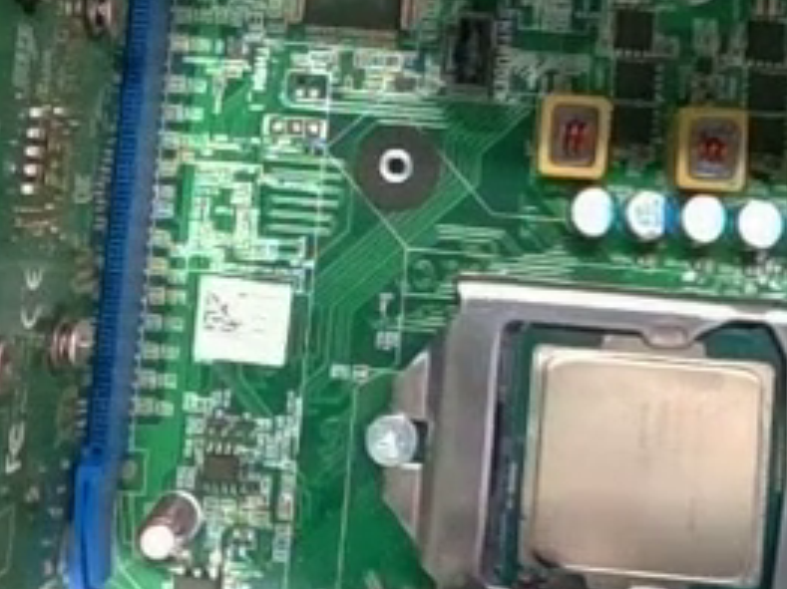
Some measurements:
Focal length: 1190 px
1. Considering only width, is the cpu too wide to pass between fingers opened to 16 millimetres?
Yes
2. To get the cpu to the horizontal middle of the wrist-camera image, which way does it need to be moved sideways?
left
